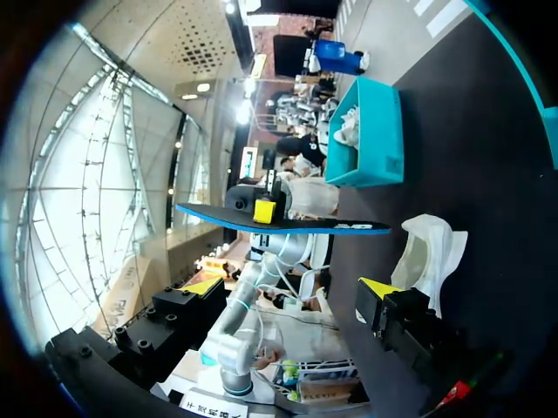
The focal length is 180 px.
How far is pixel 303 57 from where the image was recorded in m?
4.432

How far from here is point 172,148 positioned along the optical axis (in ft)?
15.983

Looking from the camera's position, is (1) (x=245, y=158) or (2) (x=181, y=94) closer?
(2) (x=181, y=94)

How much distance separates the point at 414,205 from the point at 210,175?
24.252 feet

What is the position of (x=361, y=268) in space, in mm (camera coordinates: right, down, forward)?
(259, 201, 625)

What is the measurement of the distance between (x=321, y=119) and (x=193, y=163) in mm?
4675

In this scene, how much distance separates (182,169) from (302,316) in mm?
6297

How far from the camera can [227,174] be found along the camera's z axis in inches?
293.55

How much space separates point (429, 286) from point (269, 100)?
15.741 feet

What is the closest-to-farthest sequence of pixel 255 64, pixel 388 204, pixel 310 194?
pixel 388 204 < pixel 310 194 < pixel 255 64

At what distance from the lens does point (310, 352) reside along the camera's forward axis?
853mm

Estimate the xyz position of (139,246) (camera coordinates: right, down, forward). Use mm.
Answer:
(-4275, 899, 3830)

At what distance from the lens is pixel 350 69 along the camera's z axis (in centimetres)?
218.9

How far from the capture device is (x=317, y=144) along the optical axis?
5.962 ft

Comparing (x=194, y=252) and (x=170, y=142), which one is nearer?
(x=170, y=142)

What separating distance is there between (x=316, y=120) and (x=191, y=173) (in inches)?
184.63

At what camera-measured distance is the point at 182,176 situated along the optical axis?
18.190 feet

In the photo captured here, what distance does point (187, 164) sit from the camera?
5653 mm

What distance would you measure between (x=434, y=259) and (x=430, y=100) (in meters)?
0.358

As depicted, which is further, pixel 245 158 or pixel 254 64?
pixel 245 158

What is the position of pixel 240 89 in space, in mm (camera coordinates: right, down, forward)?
(-2031, -4973, 5871)

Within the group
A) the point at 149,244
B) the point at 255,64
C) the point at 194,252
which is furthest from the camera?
the point at 194,252

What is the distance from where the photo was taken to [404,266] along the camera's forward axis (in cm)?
27.8
